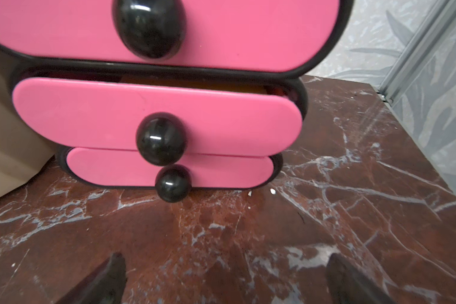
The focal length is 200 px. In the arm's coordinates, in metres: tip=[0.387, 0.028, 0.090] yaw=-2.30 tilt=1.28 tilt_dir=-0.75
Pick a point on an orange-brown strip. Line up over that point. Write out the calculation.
Orange-brown strip: pixel (192, 83)
Going straight down, the gripper lands at: (215, 303)
Offset right in the image ≈ -0.023 m
Offset up in the image ≈ 0.074 m
Image right, in the arm's axes = (cos(yaw), sin(yaw)) = (cos(-2.30), sin(-2.30)) = (-0.666, -0.746)
Image up, in the arm's axes = (-sin(yaw), cos(yaw)) = (0.746, -0.666)
Move = offset right * image right + offset up * image up = -0.023 * (-0.666, -0.746) + 0.074 * (0.746, -0.666) = (0.071, -0.032) m
Target = tip + move = (0.387, 0.028) + (0.071, -0.032) = (0.458, -0.004) m
Length of the move = sqrt(0.071^2 + (-0.032)^2) = 0.078 m
Already lined up (within 0.02 m)? 0.078 >= 0.02, so no
